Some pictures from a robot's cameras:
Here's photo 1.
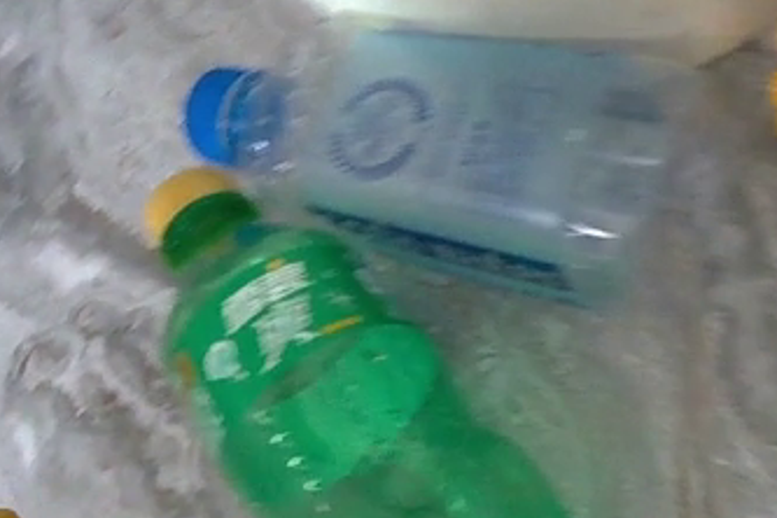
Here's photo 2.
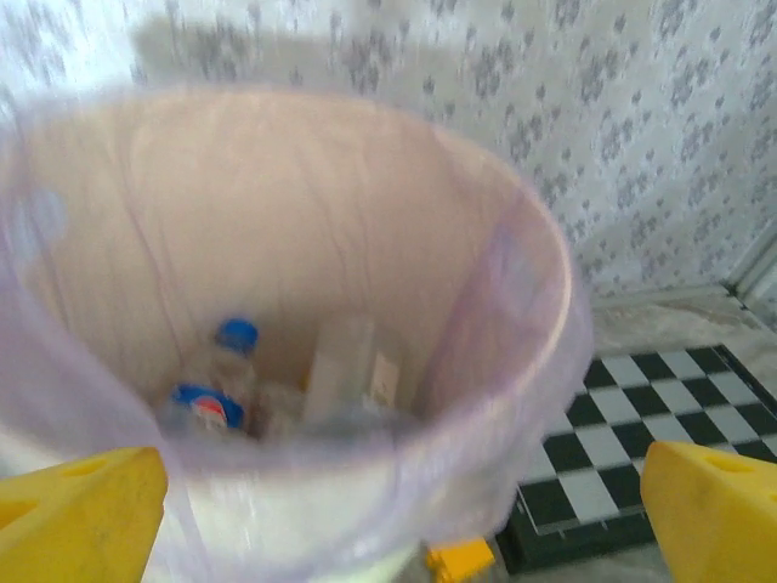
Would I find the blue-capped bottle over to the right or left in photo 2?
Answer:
left
